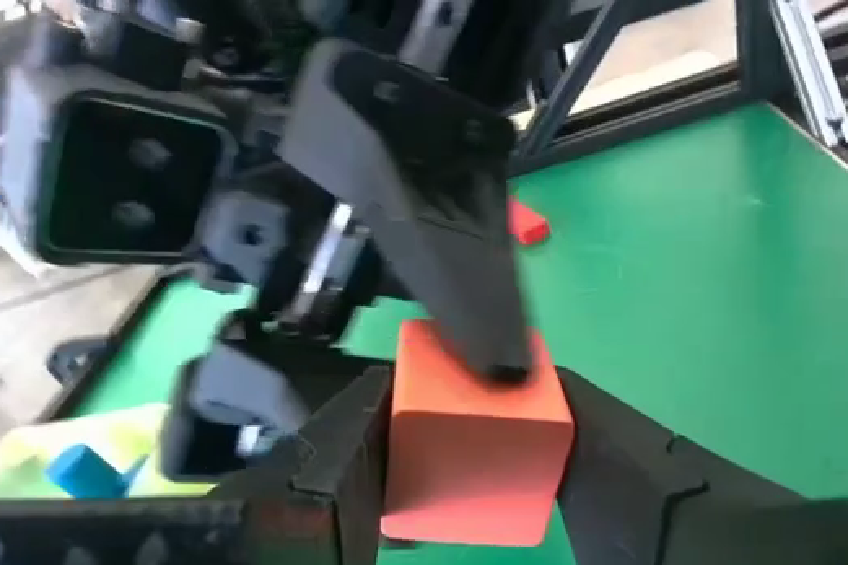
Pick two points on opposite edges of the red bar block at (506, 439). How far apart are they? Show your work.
Physical span ≈ 2.9 cm
Opposite edges: (391, 428), (570, 445)
Span in the image = √((570 - 391)² + (445 - 428)²) = 180 px
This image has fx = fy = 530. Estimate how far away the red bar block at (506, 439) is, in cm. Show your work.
Distance from the camera = focal length × physical span / span in the image = 530 × 2.9 / 180 = 8.5 cm
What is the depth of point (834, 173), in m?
0.380
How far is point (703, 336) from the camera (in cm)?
31.8
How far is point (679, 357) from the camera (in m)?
0.313
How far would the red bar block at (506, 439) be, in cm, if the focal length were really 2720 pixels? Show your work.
Distance from the camera = focal length × physical span / span in the image = 2720 × 2.9 / 180 = 43.8 cm
